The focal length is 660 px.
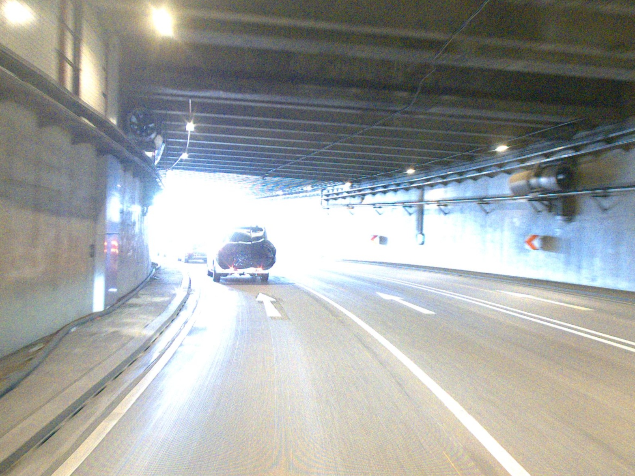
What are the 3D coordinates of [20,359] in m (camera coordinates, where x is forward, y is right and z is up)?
(7.67, -3.43, -1.34)

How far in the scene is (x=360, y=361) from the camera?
8.15m

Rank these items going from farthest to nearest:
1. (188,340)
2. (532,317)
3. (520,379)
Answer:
1. (532,317)
2. (188,340)
3. (520,379)

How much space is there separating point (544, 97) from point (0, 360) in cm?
1545

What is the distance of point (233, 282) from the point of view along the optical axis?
71.6ft

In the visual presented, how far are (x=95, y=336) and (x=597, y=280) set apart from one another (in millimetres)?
15505

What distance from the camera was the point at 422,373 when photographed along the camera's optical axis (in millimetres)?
7486

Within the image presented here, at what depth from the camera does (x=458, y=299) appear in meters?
15.8

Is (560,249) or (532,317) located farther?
(560,249)

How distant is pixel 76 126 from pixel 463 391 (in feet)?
19.6

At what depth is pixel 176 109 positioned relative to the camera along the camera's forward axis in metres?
19.7

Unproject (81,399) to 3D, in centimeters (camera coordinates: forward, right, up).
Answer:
(603, -215, -140)

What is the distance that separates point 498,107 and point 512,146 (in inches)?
264

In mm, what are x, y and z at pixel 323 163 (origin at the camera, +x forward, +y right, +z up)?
(31732, 283, 3463)

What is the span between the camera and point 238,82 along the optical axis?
16.7 m

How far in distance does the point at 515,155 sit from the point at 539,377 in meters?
19.1

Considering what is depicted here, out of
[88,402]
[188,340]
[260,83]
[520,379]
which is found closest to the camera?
[88,402]

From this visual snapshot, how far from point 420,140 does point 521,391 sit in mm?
17676

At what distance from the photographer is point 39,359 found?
24.0 feet

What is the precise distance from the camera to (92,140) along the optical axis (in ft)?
33.0

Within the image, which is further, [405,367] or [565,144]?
[565,144]

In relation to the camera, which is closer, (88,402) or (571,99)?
(88,402)

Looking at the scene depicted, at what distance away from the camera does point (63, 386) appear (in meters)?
6.46
